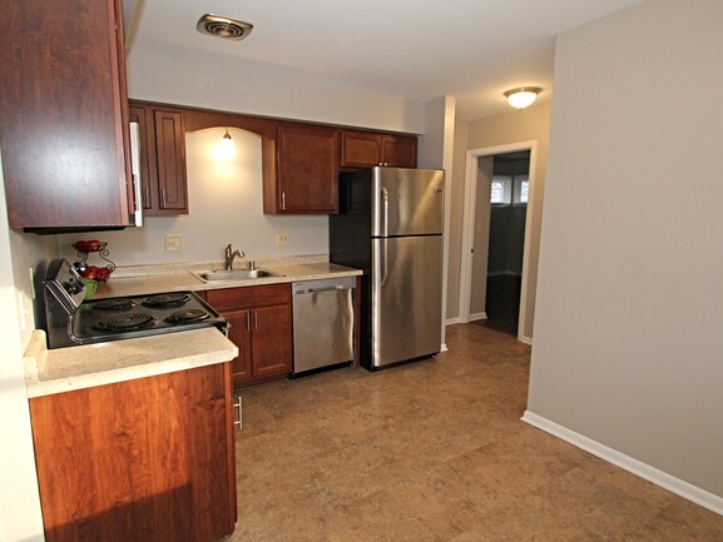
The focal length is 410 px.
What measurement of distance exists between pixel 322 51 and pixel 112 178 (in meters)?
1.86

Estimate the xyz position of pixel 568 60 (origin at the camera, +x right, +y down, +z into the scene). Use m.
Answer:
(1.18, -1.20, 2.40)

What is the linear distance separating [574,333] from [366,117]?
2.39 metres

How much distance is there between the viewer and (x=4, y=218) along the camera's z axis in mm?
1141

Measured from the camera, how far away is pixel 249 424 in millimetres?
2646

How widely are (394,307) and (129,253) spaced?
7.02 feet

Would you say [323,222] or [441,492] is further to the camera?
[323,222]

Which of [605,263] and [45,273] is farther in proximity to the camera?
[605,263]

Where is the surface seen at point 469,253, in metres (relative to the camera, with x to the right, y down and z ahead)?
(1.27, -0.21, 4.92)

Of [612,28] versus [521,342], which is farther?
[521,342]

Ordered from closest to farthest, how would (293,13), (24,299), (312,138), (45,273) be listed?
(24,299) → (45,273) → (293,13) → (312,138)

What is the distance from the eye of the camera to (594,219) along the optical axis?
2.34 m

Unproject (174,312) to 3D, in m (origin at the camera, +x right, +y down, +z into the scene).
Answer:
(-0.91, 0.20, 1.98)

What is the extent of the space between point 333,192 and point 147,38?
1730mm

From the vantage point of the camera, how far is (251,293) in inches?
119

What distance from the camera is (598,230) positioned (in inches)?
91.4

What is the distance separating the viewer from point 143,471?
1.41m

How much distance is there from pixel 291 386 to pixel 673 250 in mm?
2586

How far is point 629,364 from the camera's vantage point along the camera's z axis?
7.40ft

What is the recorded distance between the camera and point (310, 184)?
3.49 metres

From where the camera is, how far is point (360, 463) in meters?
2.26

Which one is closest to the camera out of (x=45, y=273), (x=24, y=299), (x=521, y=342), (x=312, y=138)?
(x=24, y=299)

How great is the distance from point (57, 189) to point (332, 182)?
251 cm
